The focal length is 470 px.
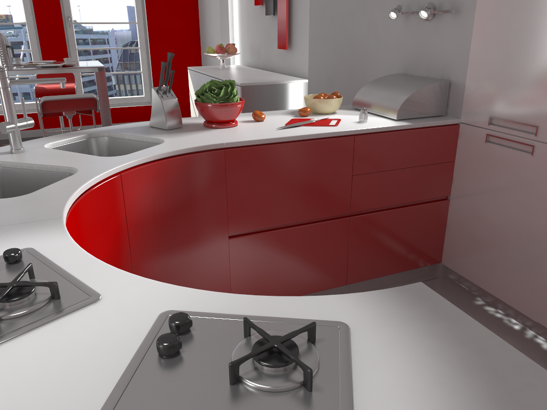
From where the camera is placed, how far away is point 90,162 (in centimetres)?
161

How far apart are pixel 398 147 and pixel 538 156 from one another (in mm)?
574

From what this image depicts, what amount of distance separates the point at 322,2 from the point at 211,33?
2.88 meters

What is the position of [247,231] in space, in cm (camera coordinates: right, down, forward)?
(-11, 12, 206)

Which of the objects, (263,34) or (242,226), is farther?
(263,34)

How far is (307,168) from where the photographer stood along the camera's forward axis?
206 cm

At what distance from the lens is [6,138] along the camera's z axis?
19.4ft

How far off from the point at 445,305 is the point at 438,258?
189 cm

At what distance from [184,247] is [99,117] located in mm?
4944

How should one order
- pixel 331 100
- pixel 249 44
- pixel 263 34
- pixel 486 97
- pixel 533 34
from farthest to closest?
pixel 249 44, pixel 263 34, pixel 331 100, pixel 486 97, pixel 533 34

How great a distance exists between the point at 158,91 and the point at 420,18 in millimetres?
1408

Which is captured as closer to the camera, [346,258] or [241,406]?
[241,406]

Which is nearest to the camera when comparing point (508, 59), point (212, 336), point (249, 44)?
point (212, 336)

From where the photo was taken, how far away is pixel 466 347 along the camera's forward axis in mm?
678

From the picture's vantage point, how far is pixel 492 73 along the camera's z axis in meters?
2.10

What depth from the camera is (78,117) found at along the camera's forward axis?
6165 mm

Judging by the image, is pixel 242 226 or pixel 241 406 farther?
pixel 242 226

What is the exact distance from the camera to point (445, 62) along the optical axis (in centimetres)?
235

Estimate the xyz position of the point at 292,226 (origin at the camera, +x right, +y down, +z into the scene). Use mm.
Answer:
(88, 96, 2146)

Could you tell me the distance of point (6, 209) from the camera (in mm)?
1203

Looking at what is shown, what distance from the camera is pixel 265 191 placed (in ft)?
6.62

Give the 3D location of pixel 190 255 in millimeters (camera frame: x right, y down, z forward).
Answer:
(-341, 210, 1947)

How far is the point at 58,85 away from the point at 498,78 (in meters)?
4.34
